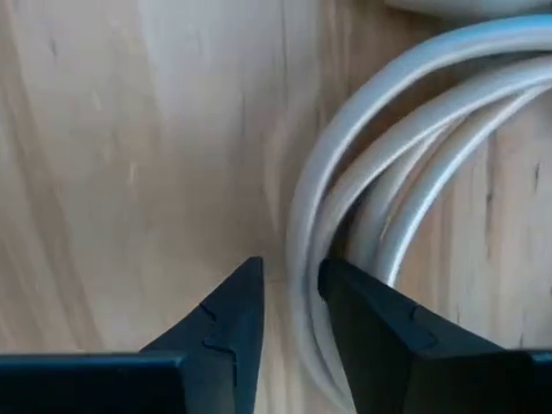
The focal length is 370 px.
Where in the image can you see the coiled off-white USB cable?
(374, 173)

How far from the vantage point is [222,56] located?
7.6 centimetres

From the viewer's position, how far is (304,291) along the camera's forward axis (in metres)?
0.09

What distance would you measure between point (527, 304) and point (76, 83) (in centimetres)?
12.3

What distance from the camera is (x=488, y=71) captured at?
3.11 inches

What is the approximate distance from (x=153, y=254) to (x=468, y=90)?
0.08 m

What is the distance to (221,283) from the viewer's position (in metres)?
0.09

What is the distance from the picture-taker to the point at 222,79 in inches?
3.06

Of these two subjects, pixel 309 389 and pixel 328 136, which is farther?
pixel 309 389

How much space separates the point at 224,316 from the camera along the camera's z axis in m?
0.07

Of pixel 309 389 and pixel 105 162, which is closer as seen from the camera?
pixel 105 162

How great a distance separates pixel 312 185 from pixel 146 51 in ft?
0.15

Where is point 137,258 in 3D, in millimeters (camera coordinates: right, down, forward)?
(-34, 13, 90)

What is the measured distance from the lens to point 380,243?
0.09 metres

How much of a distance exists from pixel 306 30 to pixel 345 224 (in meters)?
0.04

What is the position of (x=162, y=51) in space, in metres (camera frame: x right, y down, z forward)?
(-0.023, -0.032, 0.075)

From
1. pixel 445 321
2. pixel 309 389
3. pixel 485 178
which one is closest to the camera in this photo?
pixel 445 321

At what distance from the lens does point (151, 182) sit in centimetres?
8.4
